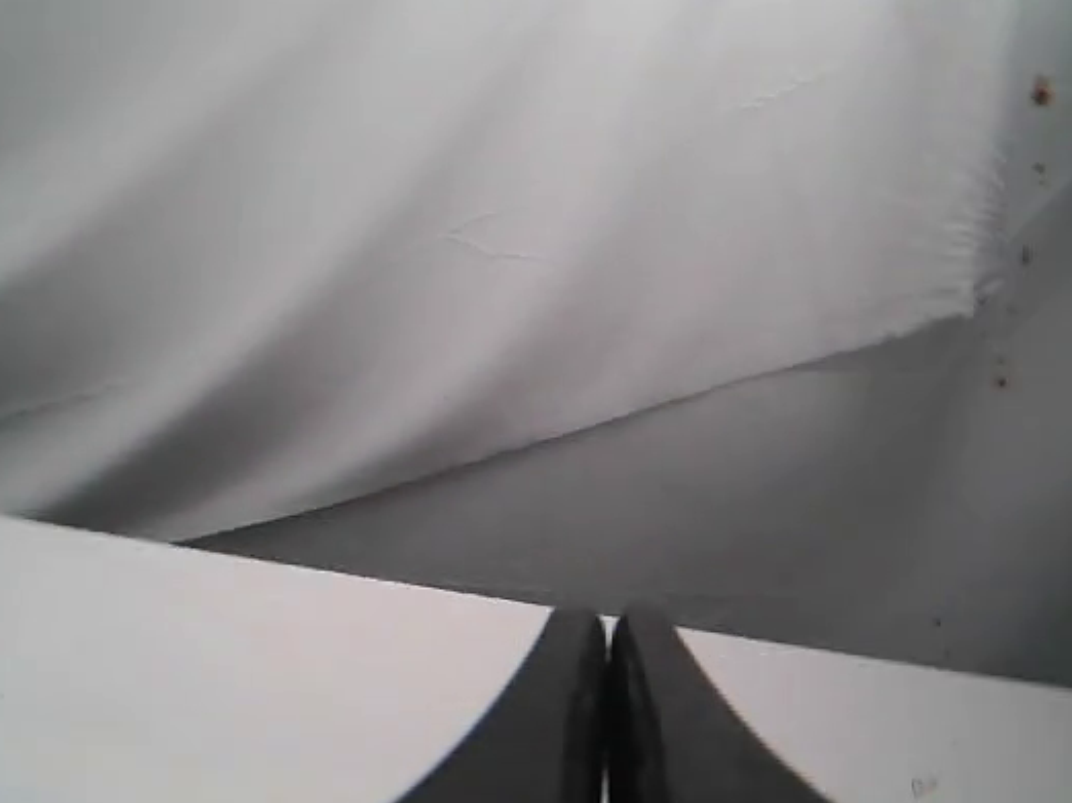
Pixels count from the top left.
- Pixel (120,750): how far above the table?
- 0.0 cm.
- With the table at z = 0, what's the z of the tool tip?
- 30.1 cm.
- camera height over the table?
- 37.3 cm.
